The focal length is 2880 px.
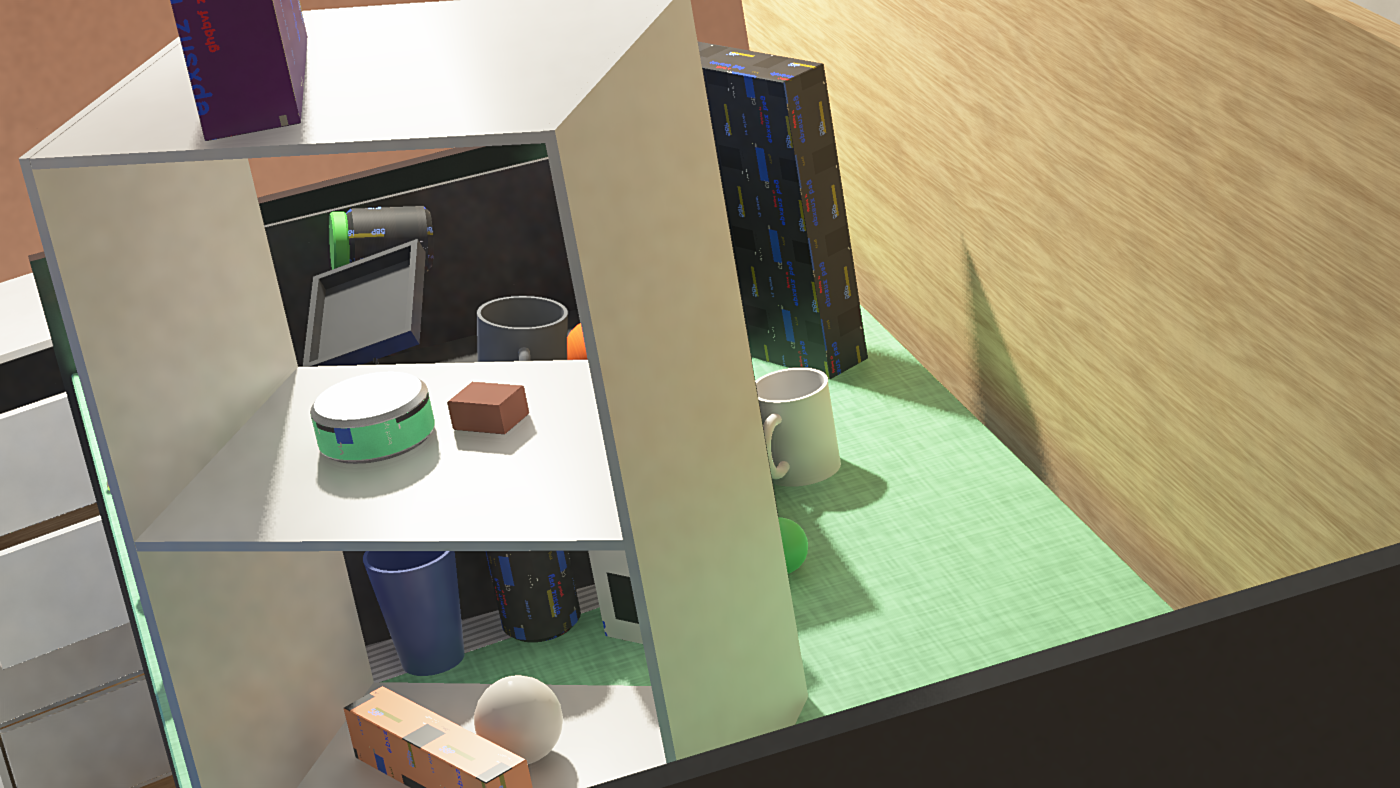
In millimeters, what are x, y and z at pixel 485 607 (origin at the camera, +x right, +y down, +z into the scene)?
(-179, 179, 2412)

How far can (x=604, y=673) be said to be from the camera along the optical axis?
2.291 m

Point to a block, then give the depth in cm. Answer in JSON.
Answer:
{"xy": [488, 407], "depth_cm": 202.8}

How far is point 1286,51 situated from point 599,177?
450mm

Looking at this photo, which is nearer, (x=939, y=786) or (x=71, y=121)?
(x=939, y=786)

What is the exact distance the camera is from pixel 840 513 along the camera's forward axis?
2.476 m

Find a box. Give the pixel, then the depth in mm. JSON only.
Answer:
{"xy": [427, 747], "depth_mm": 2124}

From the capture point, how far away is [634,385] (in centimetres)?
185.9

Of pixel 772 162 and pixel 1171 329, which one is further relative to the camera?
pixel 772 162

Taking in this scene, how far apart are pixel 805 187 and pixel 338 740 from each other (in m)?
0.721

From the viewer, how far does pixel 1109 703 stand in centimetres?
144.9

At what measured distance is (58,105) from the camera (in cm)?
525.4

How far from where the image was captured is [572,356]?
2.741 meters

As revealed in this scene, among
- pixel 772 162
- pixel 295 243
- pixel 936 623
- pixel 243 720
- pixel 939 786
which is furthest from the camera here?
pixel 295 243

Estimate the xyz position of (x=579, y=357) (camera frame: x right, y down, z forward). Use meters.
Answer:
(-0.114, -0.035, 2.735)

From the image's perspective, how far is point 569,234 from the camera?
5.796 ft

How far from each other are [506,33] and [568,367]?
11.49 inches

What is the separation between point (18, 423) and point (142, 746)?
57.2 centimetres

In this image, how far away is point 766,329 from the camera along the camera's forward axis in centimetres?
277.1
